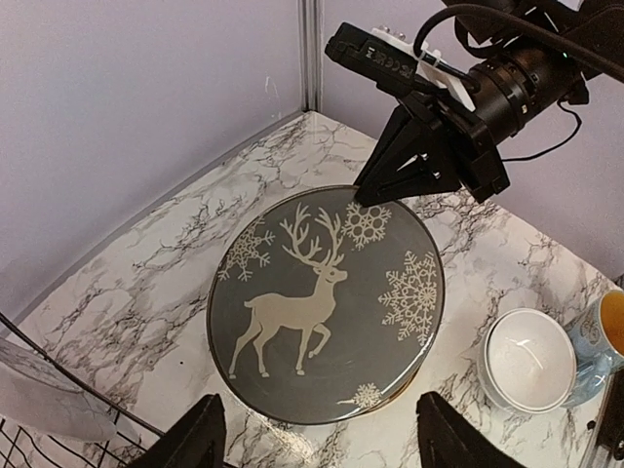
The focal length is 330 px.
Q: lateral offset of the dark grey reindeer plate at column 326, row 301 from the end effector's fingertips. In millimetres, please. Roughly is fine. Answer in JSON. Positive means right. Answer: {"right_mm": 5}
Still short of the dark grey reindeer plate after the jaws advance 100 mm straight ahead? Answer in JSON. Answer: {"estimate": true}
